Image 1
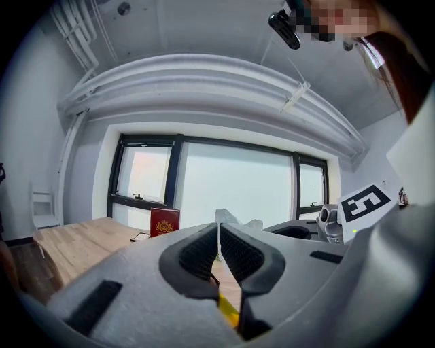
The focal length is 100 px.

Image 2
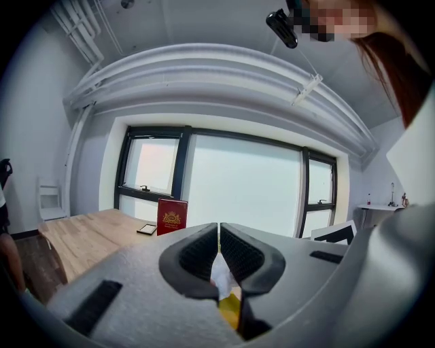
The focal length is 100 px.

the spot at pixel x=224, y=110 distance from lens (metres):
0.93
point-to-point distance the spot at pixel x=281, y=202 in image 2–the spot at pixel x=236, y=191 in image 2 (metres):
0.63
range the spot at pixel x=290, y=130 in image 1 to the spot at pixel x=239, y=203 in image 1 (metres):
1.12
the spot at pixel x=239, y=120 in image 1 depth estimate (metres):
1.01
